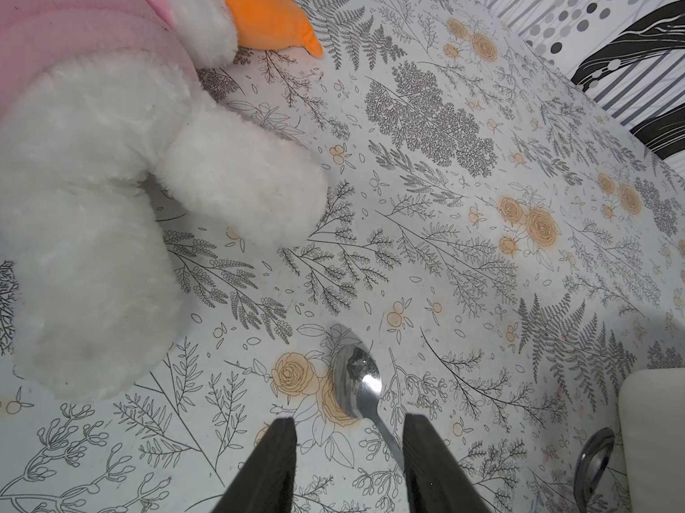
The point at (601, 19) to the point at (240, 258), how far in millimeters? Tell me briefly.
About 485 mm apart.
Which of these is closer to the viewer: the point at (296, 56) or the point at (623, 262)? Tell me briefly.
Looks like the point at (296, 56).
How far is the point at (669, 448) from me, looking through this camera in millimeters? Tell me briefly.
About 240 mm from the camera.
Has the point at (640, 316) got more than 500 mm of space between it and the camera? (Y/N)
N
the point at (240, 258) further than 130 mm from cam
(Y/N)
Y
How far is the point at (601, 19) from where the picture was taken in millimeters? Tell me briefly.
Its depth is about 356 mm.
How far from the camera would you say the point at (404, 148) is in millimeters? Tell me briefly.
It's 290 mm away.
